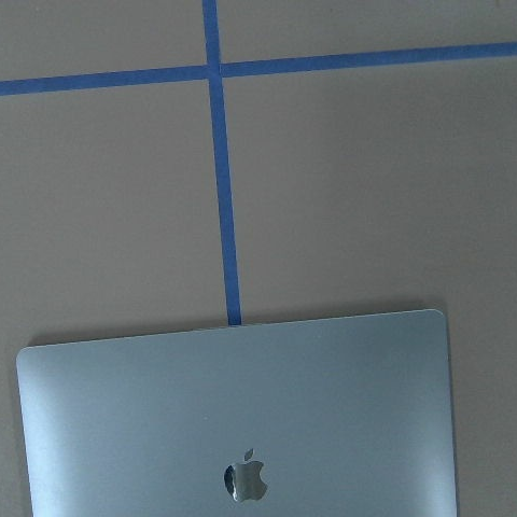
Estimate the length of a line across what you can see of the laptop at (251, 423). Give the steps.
Actual size ≈ 30.5 cm
Edges: (25, 436), (450, 412)
Size in pixels = sqrt((450 - 25)^2 + (436 - 412)^2) = 426 px
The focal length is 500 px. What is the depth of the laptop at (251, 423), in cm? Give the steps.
Depth = focal length * actual size / size in pixels = 500 * 30.5 / 426 = 35.8 cm
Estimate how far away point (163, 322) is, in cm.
36.3
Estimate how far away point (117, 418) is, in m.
0.357
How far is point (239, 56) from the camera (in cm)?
35.3
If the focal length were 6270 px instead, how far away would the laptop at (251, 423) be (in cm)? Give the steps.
Depth = focal length * actual size / size in pixels = 6270 * 30.5 / 426 = 448.9 cm
